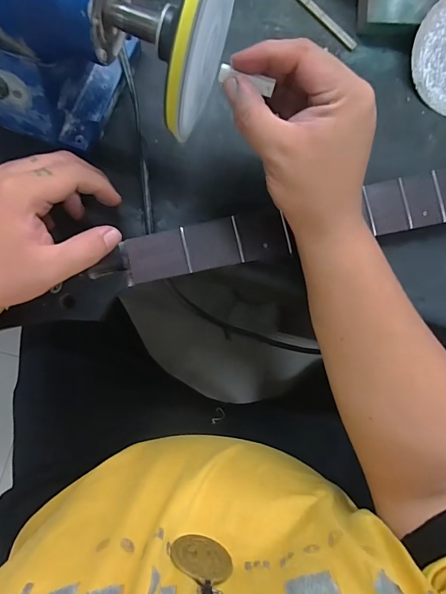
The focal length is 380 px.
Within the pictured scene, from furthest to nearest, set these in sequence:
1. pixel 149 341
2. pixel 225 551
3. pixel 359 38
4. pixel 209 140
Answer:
1. pixel 149 341
2. pixel 359 38
3. pixel 209 140
4. pixel 225 551

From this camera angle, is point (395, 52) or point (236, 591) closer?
point (236, 591)

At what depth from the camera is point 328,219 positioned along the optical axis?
262 millimetres

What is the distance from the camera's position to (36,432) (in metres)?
0.505

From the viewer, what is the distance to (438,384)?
0.292 metres

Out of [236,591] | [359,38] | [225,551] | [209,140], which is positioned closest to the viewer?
[236,591]

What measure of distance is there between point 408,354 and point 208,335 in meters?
0.792

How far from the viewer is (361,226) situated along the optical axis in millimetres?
279

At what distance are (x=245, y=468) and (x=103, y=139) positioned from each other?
0.338 metres

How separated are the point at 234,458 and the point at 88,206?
27.9cm

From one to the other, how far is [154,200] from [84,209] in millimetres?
61

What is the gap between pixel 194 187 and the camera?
0.349 metres

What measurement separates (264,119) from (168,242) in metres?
0.122

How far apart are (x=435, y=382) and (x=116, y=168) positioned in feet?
1.063

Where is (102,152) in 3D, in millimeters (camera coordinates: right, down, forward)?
(-111, -132, 342)

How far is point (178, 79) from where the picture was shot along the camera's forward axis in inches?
8.48

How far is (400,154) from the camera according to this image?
37.8 cm

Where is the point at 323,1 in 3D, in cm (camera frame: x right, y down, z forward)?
(10.4, -30.7, 38.8)

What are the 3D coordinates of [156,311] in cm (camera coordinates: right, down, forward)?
(-18.2, 4.0, 102.7)

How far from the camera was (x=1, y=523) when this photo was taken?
1.501 ft

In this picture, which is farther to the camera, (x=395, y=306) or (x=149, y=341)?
(x=149, y=341)

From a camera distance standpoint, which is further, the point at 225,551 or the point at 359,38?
the point at 359,38

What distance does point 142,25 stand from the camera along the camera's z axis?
0.246 meters
